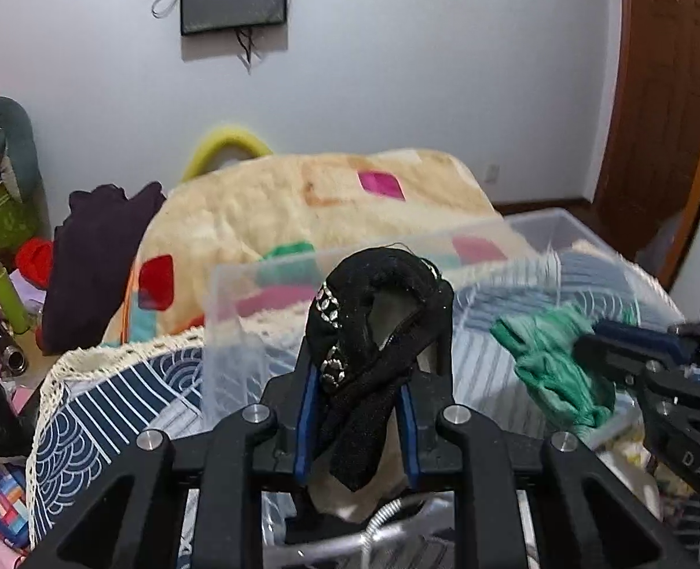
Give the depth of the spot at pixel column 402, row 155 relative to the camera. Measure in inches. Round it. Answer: It's 31 inches away.
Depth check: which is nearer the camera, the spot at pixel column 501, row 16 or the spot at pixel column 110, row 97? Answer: Pretty sure it's the spot at pixel column 110, row 97.
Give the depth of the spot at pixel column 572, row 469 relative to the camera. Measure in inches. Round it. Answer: Its depth is about 2 inches.
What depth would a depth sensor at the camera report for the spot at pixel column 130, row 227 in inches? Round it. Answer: It's 23 inches away.
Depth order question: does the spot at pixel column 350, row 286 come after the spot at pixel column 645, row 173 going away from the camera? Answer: No
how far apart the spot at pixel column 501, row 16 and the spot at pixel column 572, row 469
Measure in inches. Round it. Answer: I get 71 inches.
